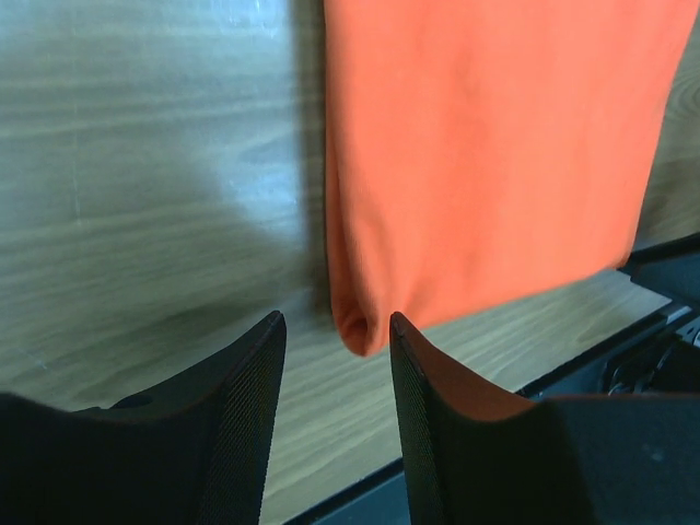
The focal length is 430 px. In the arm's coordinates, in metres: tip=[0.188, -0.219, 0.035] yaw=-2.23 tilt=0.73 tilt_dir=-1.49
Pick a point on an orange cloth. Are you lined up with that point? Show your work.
Orange cloth: pixel (494, 125)
Where the gripper would land if lowered straight down: (302, 295)
Gap right in the picture: about 0.090 m
Gap up in the picture: about 0.061 m
Picture right, in the arm's axes = (cos(yaw), sin(yaw)) = (cos(-2.23), sin(-2.23)) = (-0.612, -0.790)
Picture up, in the arm's axes = (-sin(yaw), cos(yaw)) = (0.790, -0.612)
Move = gap right * picture right + gap up * picture up = 0.090 * (-0.612, -0.790) + 0.061 * (0.790, -0.612) = (-0.007, -0.108) m
Goal = tip + move = (0.188, -0.219) + (-0.007, -0.108) = (0.181, -0.327) m
Distance to move = sqrt((-0.007)^2 + (-0.108)^2) = 0.108 m
Lined up (within 0.02 m)? 0.108 >= 0.02, so no
